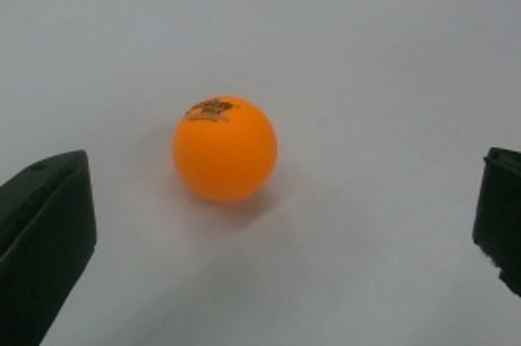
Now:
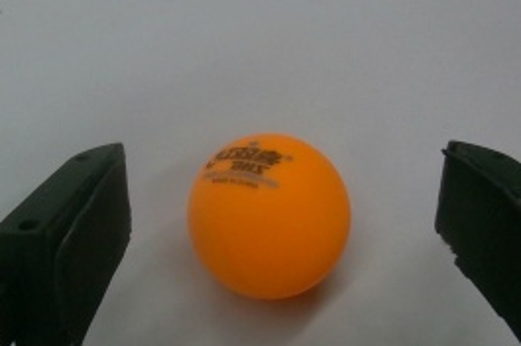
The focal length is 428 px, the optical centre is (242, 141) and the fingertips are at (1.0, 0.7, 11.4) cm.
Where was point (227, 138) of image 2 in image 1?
[201, 99]
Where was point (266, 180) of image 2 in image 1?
[223, 117]
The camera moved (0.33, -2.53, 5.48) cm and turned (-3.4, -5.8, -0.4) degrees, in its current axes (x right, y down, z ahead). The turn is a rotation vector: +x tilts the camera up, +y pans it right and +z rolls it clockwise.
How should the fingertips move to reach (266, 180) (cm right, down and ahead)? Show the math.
Match in image 1: (223, 117)
Lens distortion: small
Corrected for the turn = (223, 117) rotated by (3.4, 5.8, 0.4) degrees = (267, 91)
Shift in y = 91 - 180 = -89 px
Pixels from centre = 91 - 141 = -50 px
Depth = (focal length * move down - pixels from centre * move ahead) / shift = (428 * (-2.53) - (-50) * 5.48) / (-89) = (-1082.84 - (-274)) / (-89) = -808.84 / (-89) = 9.1 cm
Right of the camera = (x - centre x) * depth / focal length = (266 - 242) * 9.1 / 428 = 0.5 cm
Down from the camera = (y - centre y) * depth / focal length = (180 - 141) * 9.1 / 428 = 0.8 cm
From the fingertips = (right, down, depth) - fingertips = (0.5, 0.8, 9.1) - (1.0, 0.7, 11.4) = (-0.5, 0.1, -2.3) cm
Would closing now pinch that exact spot? yes
